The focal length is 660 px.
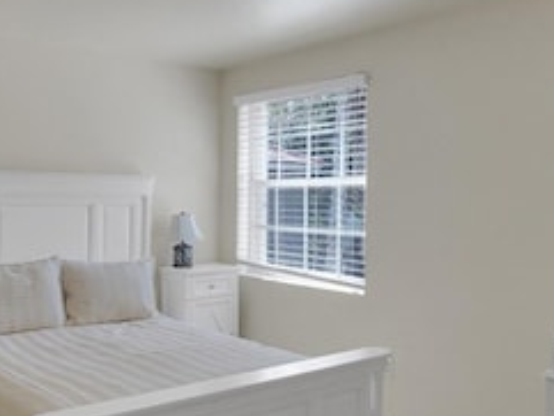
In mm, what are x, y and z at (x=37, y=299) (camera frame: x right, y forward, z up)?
(-1399, 3705, -533)

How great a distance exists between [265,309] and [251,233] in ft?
2.04

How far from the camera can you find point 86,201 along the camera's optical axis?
432 cm

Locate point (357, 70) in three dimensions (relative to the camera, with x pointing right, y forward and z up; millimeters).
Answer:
(481, 4153, 861)

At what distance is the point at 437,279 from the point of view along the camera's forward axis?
3.74 meters

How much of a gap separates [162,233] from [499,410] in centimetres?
256

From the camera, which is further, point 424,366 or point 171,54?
point 171,54

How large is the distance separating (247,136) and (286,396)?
8.86ft

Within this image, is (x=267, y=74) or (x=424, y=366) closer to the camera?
(x=424, y=366)

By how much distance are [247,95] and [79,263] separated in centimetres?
181

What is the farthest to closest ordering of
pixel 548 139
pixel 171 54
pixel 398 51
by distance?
1. pixel 171 54
2. pixel 398 51
3. pixel 548 139

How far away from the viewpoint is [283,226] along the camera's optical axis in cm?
486

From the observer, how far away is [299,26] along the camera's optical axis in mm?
3942

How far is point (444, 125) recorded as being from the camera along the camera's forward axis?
371cm

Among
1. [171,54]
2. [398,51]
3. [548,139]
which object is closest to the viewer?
[548,139]

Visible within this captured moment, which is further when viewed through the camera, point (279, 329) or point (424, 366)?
point (279, 329)

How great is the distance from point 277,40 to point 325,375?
233cm

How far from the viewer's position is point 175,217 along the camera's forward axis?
4789mm

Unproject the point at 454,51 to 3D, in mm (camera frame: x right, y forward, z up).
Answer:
(938, 3662, 848)

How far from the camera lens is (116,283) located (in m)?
4.03

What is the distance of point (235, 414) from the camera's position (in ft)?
8.22

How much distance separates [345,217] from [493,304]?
1179 mm

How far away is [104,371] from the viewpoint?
2.91m
